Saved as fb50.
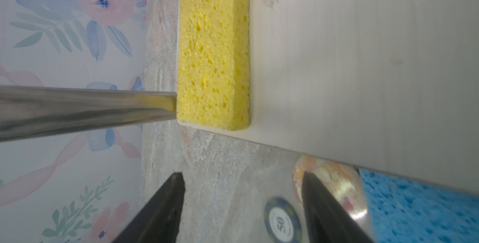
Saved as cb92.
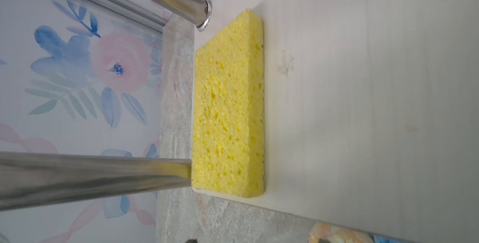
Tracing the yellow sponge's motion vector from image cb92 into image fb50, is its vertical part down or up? up
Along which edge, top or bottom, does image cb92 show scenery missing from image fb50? top
